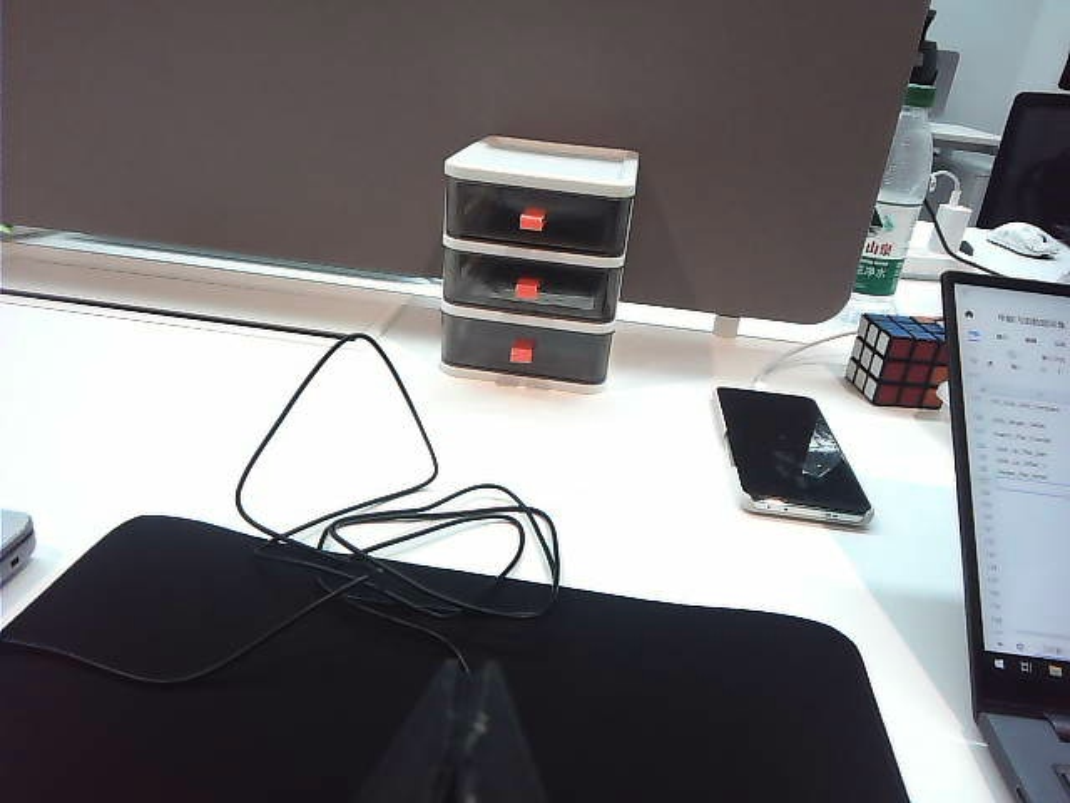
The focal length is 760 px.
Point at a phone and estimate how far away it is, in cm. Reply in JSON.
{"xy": [17, 526], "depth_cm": 34.2}
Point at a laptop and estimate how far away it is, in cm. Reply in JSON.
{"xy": [1008, 325], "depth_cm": 37.1}
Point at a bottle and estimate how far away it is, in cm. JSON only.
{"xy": [905, 184], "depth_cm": 75.8}
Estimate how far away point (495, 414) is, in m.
0.532
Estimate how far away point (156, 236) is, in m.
0.746
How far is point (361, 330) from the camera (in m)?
0.649
